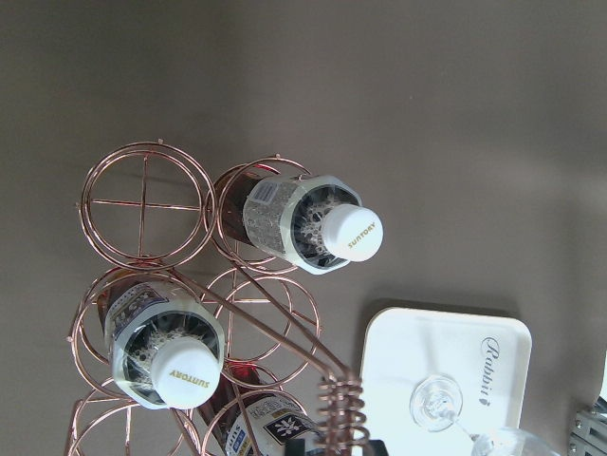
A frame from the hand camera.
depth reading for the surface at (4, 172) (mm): 414
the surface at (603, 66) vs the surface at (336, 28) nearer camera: surface at (336, 28)
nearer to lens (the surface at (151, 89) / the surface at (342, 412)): surface at (342, 412)
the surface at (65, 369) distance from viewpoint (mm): 438
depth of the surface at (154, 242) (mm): 450
